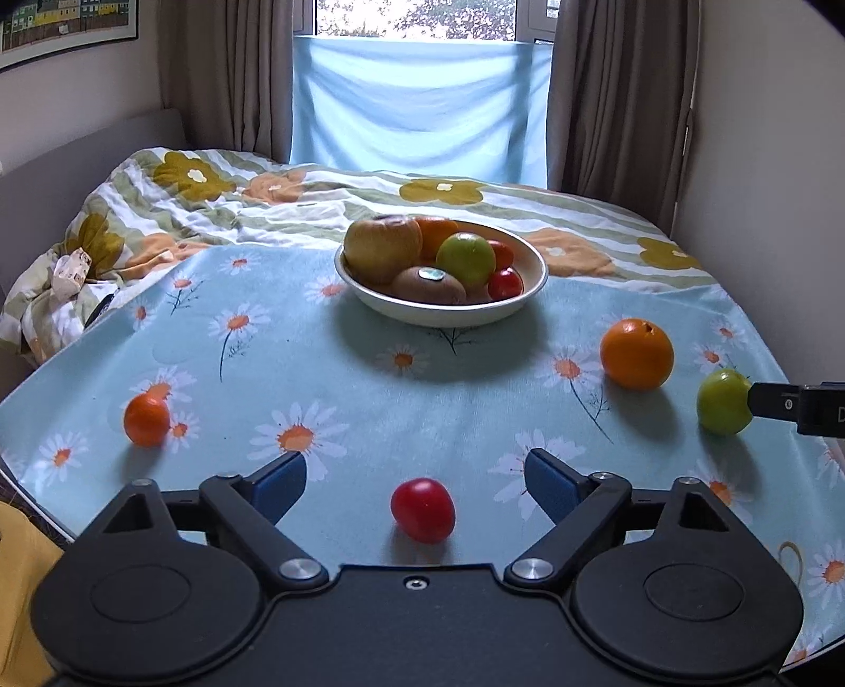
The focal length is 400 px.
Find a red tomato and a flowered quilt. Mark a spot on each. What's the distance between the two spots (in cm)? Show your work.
Red tomato: at (423, 510), depth ≈ 18.2 cm
Flowered quilt: at (370, 201), depth ≈ 108.9 cm
Offset in the image plane ≈ 57.5 cm
Depth offset = 108.9 - 18.2 = 90.7 cm
Distance = sqrt(offset in the image plane^2 + depth offset^2) = sqrt(57.5^2 + 90.7^2) = 107.4 cm
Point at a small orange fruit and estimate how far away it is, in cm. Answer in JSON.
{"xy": [147, 420], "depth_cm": 21.4}
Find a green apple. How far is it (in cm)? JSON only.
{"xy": [724, 402], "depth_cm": 22.2}
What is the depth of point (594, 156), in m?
1.258
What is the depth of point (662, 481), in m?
0.214
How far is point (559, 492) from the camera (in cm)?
11.6
